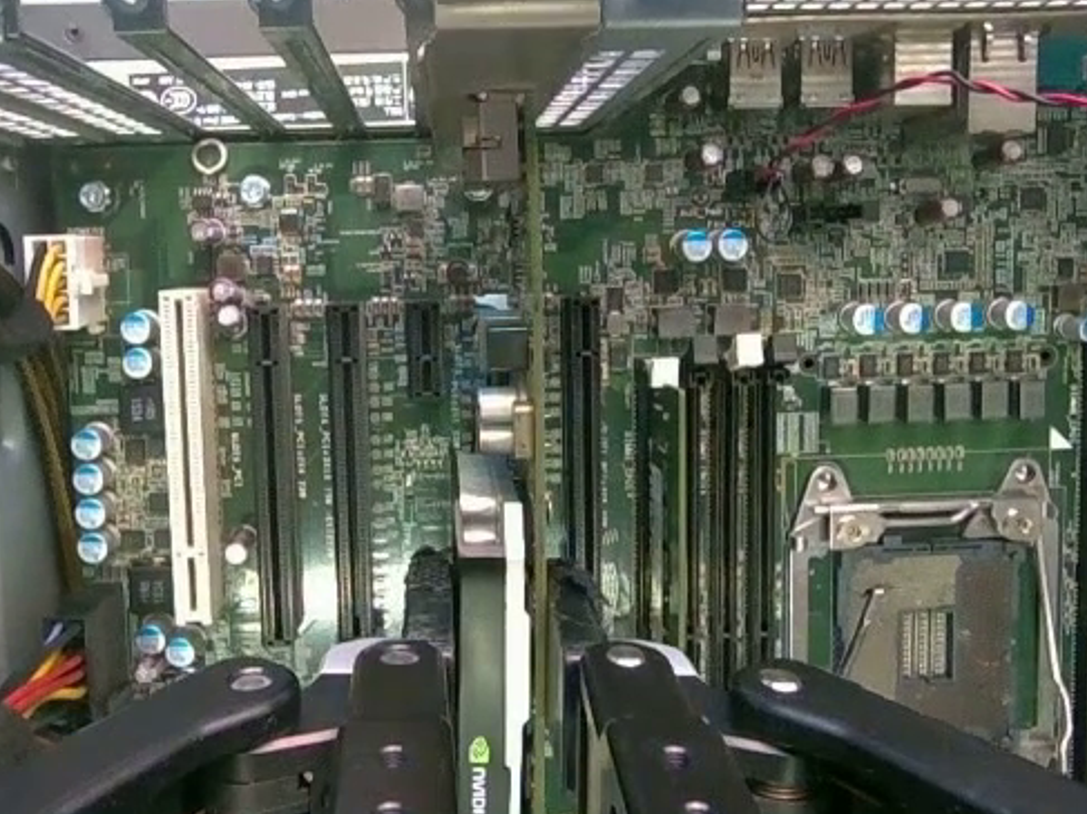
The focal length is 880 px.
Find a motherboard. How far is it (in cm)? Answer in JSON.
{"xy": [804, 424], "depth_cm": 23.8}
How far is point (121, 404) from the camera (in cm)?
23.0
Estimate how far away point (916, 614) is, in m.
0.24
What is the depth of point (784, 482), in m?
0.24
